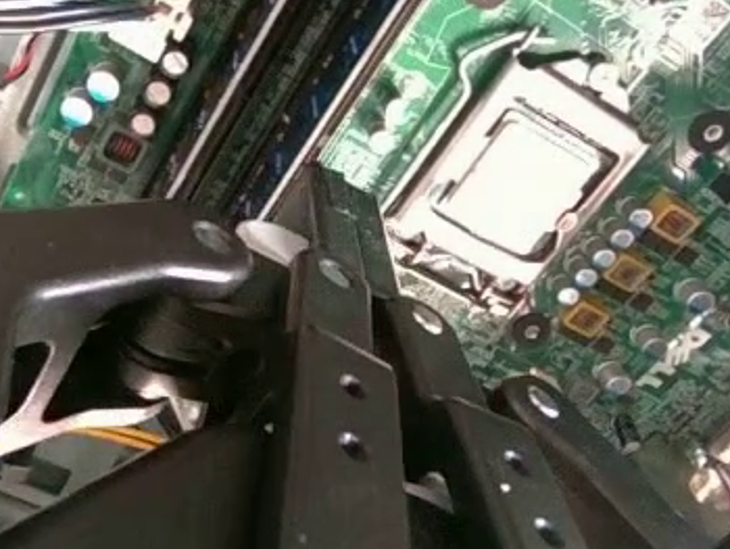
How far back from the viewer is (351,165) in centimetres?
22.3

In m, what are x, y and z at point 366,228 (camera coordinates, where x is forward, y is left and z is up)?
(0.152, 0.000, 0.008)

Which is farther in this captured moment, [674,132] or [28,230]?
[674,132]

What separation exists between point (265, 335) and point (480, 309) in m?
0.146

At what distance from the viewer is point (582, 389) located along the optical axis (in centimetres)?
26.9

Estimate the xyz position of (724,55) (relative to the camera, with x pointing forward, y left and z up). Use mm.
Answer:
(218, -89, 55)

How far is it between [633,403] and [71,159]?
0.191 meters

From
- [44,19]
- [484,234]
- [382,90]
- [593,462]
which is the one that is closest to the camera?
[593,462]

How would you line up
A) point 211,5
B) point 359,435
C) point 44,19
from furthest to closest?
point 211,5, point 44,19, point 359,435

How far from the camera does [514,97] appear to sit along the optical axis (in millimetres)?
213

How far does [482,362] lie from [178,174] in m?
0.117

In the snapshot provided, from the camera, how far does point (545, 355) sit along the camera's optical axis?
0.867 ft

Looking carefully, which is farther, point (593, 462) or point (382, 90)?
point (382, 90)

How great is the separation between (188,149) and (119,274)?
0.103 metres

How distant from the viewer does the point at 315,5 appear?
0.620ft

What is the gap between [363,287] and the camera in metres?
0.125

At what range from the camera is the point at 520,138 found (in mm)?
218

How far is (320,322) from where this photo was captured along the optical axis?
0.107m

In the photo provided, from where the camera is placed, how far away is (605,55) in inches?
8.40

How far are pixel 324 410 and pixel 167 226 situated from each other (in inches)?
1.53

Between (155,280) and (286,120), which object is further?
(286,120)

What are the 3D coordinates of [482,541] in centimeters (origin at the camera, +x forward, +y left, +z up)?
(8.7, -1.2, -2.8)

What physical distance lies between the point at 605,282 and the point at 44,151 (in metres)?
0.162
